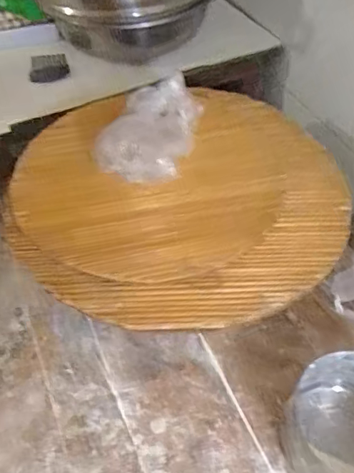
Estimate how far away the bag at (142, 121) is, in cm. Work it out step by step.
Edges: (182, 74), (121, 177)
True size ≈ 16.7 cm
Size in pixels = √((182 − 121)² + (177 − 74)²) = 120 px
Focal length ≈ 460 px
Distance from the camera = focal length × true size / size in pixels = 460 × 16.7 / 120 = 64.0 cm
